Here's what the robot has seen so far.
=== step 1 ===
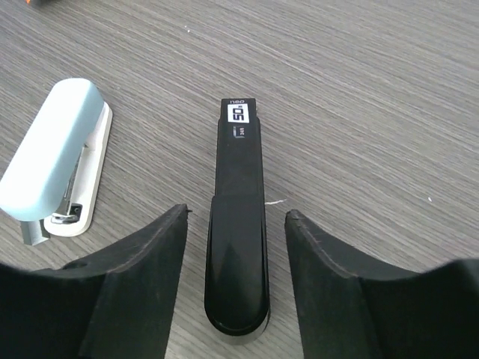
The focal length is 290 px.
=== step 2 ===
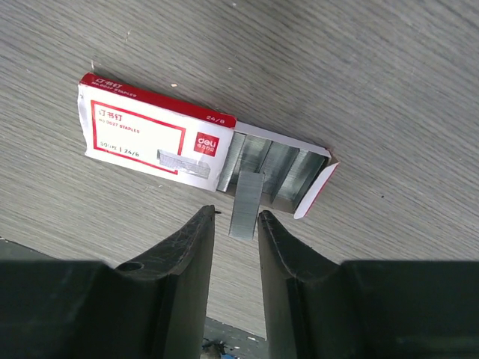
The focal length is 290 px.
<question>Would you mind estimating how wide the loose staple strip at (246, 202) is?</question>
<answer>12 mm</answer>
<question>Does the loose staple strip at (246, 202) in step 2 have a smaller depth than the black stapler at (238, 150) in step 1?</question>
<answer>Yep</answer>
